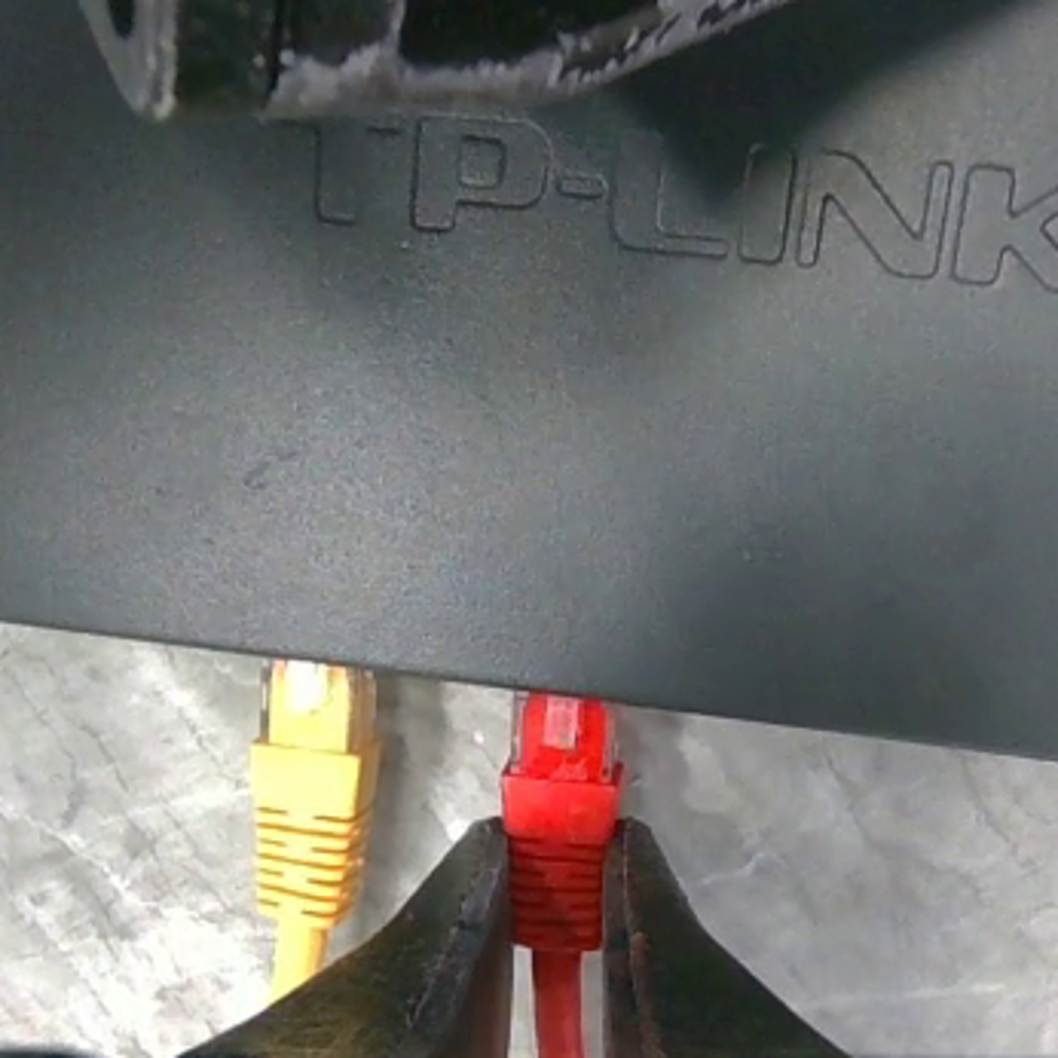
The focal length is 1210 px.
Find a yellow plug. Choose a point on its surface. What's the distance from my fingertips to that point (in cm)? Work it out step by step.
Where the fingertips would meet: pixel (557, 850), depth ≈ 14.9 cm
Yellow plug: pixel (316, 765), depth ≈ 13.9 cm
Forward = object depth − fingertip depth = 13.9 − 14.9 = -1.0 cm
Right of the fingertips ≈ -2.8 cm
Down from the fingertips ≈ -1.1 cm
Total distance = √(forward² + right² + down²) = √((-1.0)² + (-2.8)² + (-1.1)²) = 3.2 cm
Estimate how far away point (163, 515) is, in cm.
12.5
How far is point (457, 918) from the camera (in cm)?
10.8
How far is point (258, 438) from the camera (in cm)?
12.2
